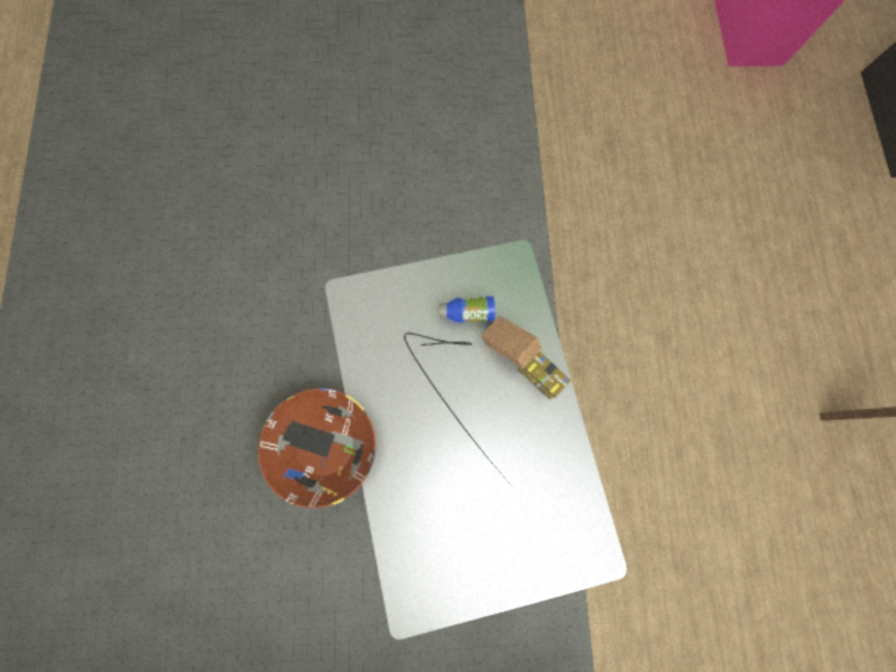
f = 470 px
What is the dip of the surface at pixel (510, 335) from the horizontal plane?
36°
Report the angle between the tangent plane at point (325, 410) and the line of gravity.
45°
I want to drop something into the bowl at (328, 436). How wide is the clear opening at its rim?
0.195 metres
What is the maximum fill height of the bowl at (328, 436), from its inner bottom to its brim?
0.056 metres
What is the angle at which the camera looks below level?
77°
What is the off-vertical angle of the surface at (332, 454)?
90°
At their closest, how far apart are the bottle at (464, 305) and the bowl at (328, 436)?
0.223 metres
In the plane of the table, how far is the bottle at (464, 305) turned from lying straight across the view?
4°
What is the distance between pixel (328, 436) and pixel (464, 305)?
0.351 metres
